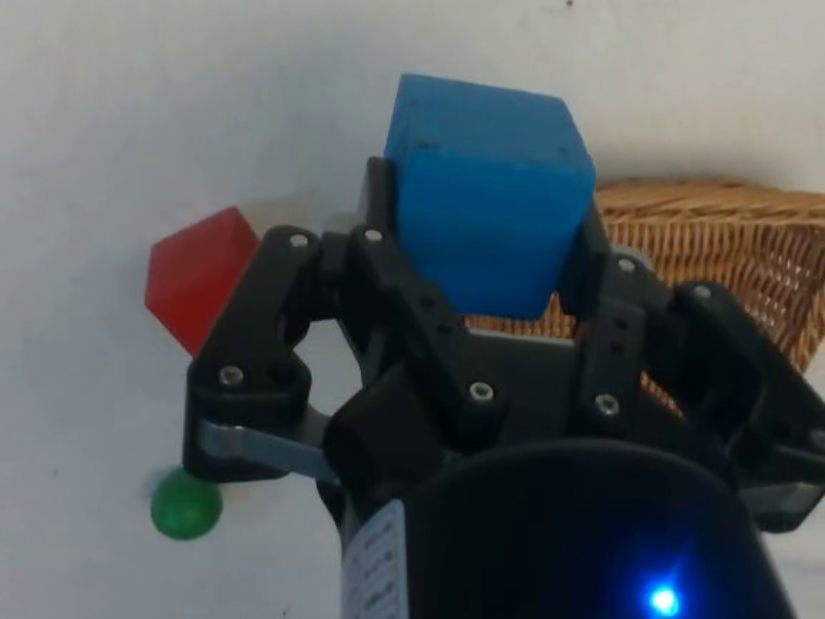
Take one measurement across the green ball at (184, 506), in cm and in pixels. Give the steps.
True size ≈ 4.1 cm
Edge pixels: (154, 494), (216, 520)
Size in pixels = √((216 - 154)² + (520 - 494)²) = 67 px
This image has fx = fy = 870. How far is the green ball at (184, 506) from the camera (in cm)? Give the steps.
Depth = focal length × true size / size in pixels = 870 × 4.1 / 67 = 53.2 cm
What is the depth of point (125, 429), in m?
0.531
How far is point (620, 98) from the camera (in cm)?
41.6
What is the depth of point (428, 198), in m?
0.198
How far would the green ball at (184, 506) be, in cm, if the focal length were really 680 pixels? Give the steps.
Depth = focal length × true size / size in pixels = 680 × 4.1 / 67 = 41.6 cm
